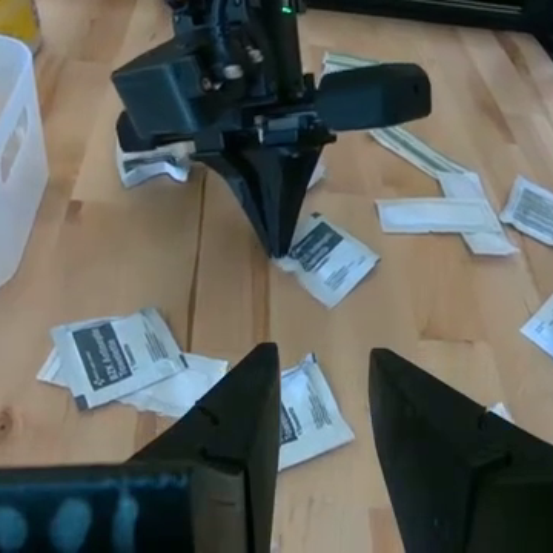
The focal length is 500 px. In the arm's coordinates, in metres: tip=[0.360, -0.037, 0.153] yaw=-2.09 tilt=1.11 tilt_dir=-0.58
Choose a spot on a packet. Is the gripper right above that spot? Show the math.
Packet: at (338, 264)
Going straight down, the gripper lands: below the image
Offset right in the image: about 0.040 m
Offset up in the image: about 0.167 m
Image right, in the arm's axes = (cos(yaw), sin(yaw)) = (cos(-2.09), sin(-2.09)) = (-0.496, -0.868)
Image up, in the arm's axes = (-sin(yaw), cos(yaw)) = (0.868, -0.496)
Move = offset right * image right + offset up * image up = 0.040 * (-0.496, -0.868) + 0.167 * (0.868, -0.496) = (0.125, -0.118) m
Goal = tip + move = (0.360, -0.037) + (0.125, -0.118) = (0.485, -0.155) m
Distance to move = sqrt(0.125^2 + (-0.118)^2) = 0.172 m
Lined up (within 0.02 m)? 0.172 >= 0.02, so no
